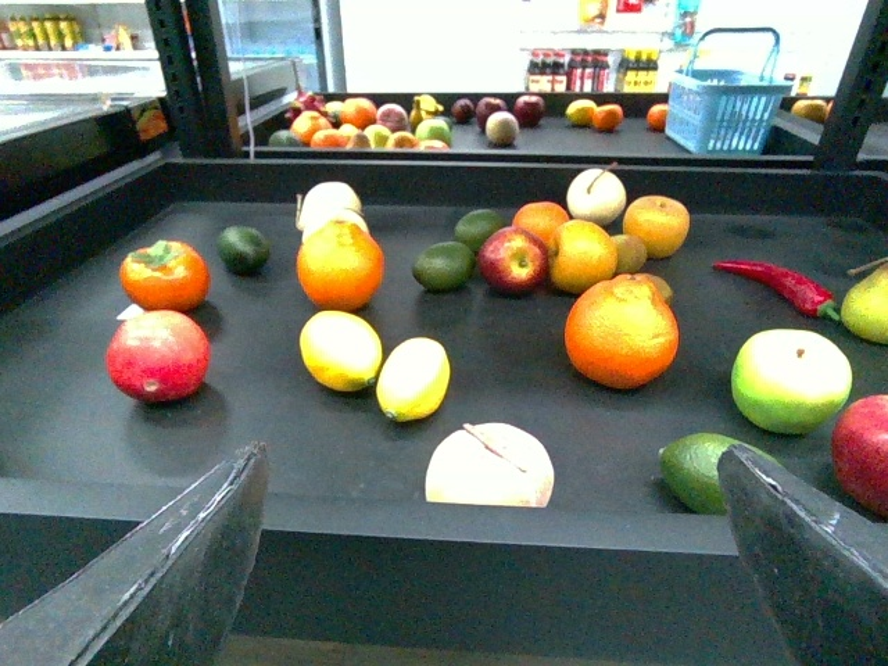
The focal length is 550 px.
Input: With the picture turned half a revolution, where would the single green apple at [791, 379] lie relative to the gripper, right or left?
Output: Left.
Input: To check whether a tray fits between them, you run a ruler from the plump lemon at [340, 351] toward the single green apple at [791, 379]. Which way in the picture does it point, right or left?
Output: Right.
